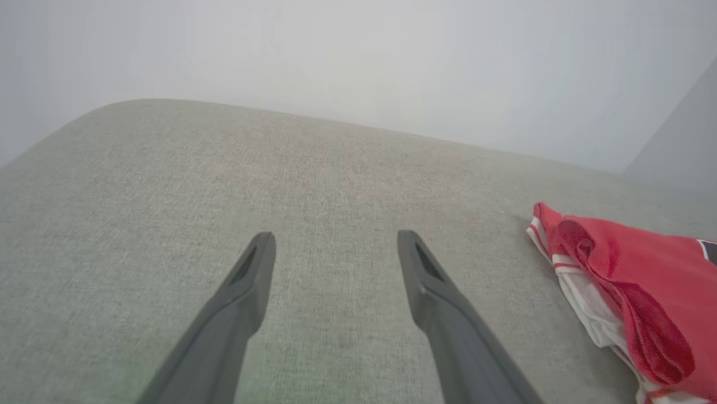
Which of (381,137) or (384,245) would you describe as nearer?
(384,245)

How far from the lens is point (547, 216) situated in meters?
0.250

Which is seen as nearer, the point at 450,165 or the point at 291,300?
the point at 291,300

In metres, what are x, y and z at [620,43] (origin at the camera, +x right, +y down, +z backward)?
(0.463, -0.279, -0.534)

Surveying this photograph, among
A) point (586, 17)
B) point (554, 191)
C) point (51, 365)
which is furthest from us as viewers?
point (586, 17)

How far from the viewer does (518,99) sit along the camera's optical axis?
23.13 inches

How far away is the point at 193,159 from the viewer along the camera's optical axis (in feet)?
0.869

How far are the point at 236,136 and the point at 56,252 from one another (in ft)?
0.574

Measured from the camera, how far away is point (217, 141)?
0.292 metres

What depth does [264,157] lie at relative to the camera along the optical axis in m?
0.284

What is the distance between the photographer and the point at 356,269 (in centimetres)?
20.6

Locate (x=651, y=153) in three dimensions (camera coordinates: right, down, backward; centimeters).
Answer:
(65.0, -10.8, -68.8)

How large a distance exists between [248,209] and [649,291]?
0.867 ft

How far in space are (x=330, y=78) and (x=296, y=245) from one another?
0.404 meters

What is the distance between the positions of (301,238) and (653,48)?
727 millimetres

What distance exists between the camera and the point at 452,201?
27.9 cm

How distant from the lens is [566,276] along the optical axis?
0.221 m

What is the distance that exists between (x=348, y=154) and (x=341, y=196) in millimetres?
70

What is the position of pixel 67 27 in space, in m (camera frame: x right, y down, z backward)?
(-0.460, -0.276, -0.424)

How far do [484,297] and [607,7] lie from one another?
0.577 metres

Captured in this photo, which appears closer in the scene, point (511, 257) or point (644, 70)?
point (511, 257)

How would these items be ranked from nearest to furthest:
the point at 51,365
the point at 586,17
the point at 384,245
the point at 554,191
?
the point at 51,365
the point at 384,245
the point at 554,191
the point at 586,17

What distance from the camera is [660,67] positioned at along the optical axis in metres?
0.568
